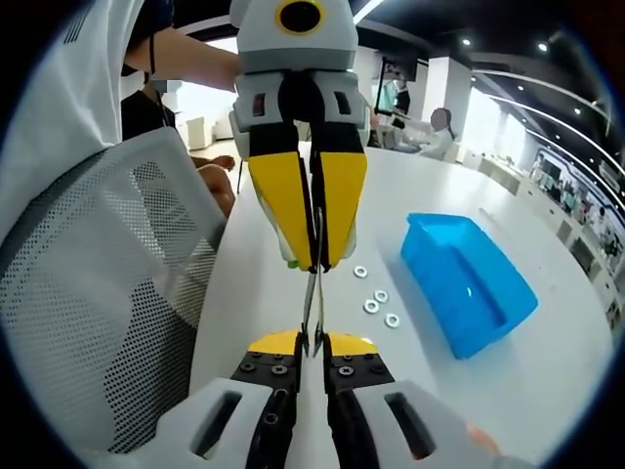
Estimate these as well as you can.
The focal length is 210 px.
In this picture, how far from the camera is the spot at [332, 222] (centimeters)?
7.6 cm
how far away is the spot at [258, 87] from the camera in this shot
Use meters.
0.096 m
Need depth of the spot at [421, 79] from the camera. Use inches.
111.5 in
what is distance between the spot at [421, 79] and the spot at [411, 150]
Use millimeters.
2756 mm
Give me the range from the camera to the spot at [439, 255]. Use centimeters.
17.0 cm
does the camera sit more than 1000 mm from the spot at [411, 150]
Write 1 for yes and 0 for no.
1
